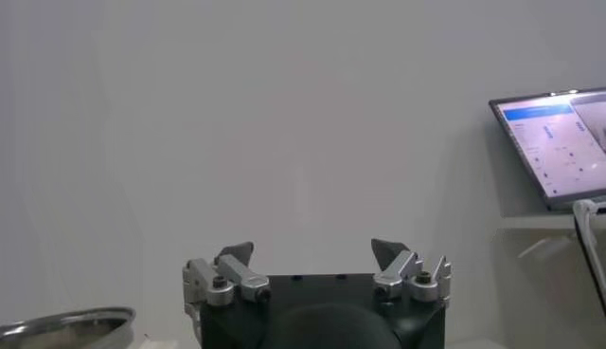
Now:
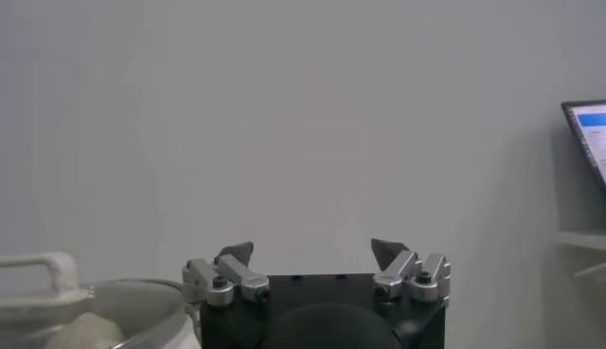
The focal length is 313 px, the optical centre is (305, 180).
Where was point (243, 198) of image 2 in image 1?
[195, 214]
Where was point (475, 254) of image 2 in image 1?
[429, 248]
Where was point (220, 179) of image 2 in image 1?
[169, 197]
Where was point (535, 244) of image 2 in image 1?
[481, 232]
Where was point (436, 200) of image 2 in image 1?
[388, 199]
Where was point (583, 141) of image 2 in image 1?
[510, 133]
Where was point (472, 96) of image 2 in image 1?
[410, 98]
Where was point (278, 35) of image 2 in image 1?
[221, 50]
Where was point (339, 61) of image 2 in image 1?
[282, 72]
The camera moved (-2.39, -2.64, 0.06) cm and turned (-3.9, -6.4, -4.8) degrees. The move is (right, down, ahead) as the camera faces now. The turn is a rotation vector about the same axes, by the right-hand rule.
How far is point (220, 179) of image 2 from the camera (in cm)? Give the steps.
In image 1: (169, 197)
Lens distortion: small
With the camera's turn undone = (169, 197) rotated by (3.9, 6.4, 4.8) degrees = (209, 166)
Disparity in y = 166 - 179 = -13 px
Pixels from centre = 166 - 180 = -14 px
Depth = (focal length * move down - pixels from centre * move ahead) / disparity = (313 * (-2.64) - (-14) * 0.06) / (-13) = (-826.32 - (-0.84)) / (-13) = -825.48 / (-13) = 63.5 cm
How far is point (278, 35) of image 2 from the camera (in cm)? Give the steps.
In image 1: (221, 50)
Lens distortion: small
With the camera's turn undone = (221, 50) rotated by (3.9, 6.4, 4.8) degrees = (268, 22)
Disparity in y = 22 - 35 = -13 px
Pixels from centre = 22 - 180 = -158 px
Depth = (focal length * move down - pixels from centre * move ahead) / disparity = (313 * (-2.64) - (-158) * 0.06) / (-13) = (-826.32 - (-9.48)) / (-13) = -816.84 / (-13) = 62.8 cm
